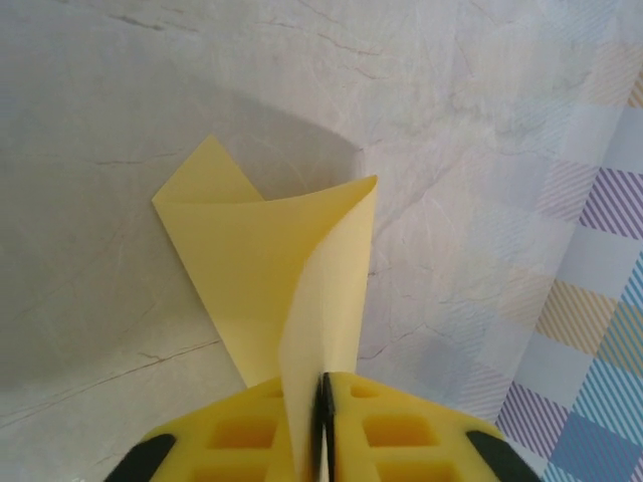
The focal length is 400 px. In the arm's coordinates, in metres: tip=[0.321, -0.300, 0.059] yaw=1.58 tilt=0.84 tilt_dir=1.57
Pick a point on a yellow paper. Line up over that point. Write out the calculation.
Yellow paper: at (277, 268)
Spot straight below the gripper: (228, 329)
Error right in the image ≈ 0.012 m
Error up in the image ≈ 0.019 m
Image right, in the arm's axes = (cos(yaw), sin(yaw)) = (cos(1.58), sin(1.58)) = (-0.009, 1.000)
Image up, in the arm's axes = (-sin(yaw), cos(yaw)) = (-1.000, -0.009)
Move = error right × image right + error up × image up = 0.012 × (-0.009, 1.000) + 0.019 × (-1.000, -0.009) = (-0.019, 0.012) m
Target = tip + move = (0.321, -0.300) + (-0.019, 0.012) = (0.302, -0.288) m
Length of the move = √((-0.019)² + 0.012²) = 0.022 m
Lined up already (within 0.02 m)? 0.022 ≥ 0.02, so no
